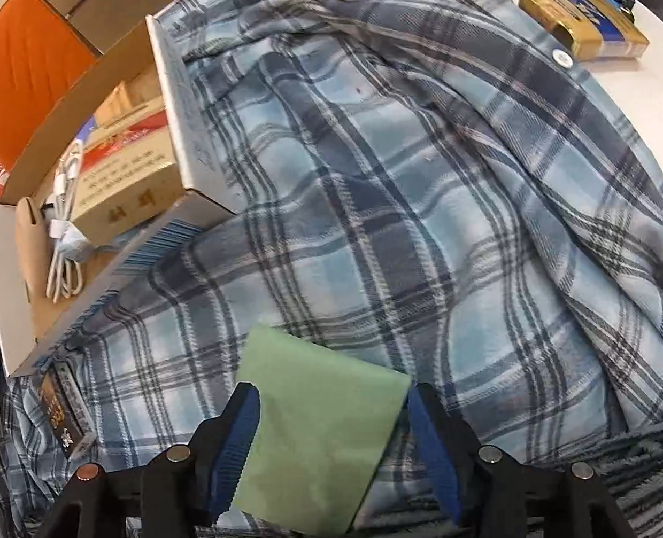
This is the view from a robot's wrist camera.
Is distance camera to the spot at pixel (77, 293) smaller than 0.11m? no
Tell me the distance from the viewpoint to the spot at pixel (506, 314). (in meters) 0.120m
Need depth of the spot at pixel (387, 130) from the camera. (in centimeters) 14.0cm
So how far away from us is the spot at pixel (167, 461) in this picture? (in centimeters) 6.4cm
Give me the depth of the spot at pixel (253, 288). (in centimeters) 14.9cm
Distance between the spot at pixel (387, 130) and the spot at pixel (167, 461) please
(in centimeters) 15.1cm
